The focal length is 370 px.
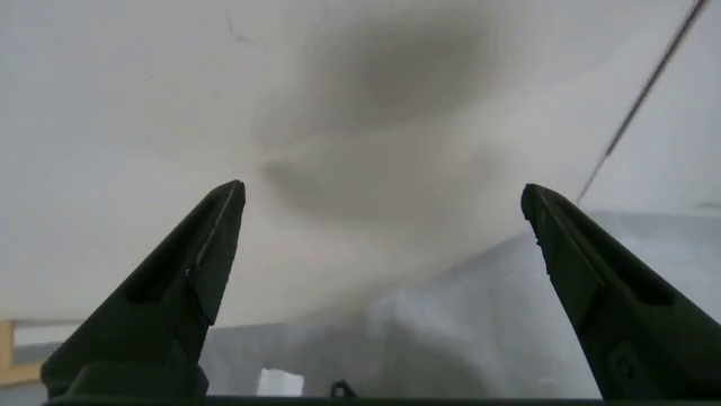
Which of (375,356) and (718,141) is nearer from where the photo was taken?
(718,141)

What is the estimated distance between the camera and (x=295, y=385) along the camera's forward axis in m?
0.76

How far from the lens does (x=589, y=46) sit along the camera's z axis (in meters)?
0.22

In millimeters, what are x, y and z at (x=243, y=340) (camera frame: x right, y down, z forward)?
(-263, 327, 854)

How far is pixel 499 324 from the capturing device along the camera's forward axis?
637 millimetres

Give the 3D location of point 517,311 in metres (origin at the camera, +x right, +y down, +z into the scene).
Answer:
(0.275, 0.194, 0.631)

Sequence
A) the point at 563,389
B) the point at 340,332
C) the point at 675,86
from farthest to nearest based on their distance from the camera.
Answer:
the point at 340,332 → the point at 563,389 → the point at 675,86

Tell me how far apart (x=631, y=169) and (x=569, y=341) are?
1.112 ft

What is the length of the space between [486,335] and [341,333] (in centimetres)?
28.2

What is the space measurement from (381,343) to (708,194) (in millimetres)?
540

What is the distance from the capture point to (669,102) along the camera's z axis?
0.865ft

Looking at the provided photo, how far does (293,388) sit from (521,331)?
46.0cm

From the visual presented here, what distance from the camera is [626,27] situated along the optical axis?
201mm

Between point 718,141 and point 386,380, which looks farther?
point 386,380

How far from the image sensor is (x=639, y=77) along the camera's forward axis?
239 mm

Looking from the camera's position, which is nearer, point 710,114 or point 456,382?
point 710,114

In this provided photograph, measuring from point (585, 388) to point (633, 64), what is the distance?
1.743ft

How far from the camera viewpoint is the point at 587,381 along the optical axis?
1.853ft

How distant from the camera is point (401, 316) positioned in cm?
71.1

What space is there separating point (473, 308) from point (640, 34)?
1.780 ft

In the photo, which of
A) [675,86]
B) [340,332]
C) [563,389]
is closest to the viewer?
[675,86]

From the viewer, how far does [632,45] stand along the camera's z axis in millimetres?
213

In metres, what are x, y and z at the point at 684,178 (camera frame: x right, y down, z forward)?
(0.346, -0.021, 0.387)
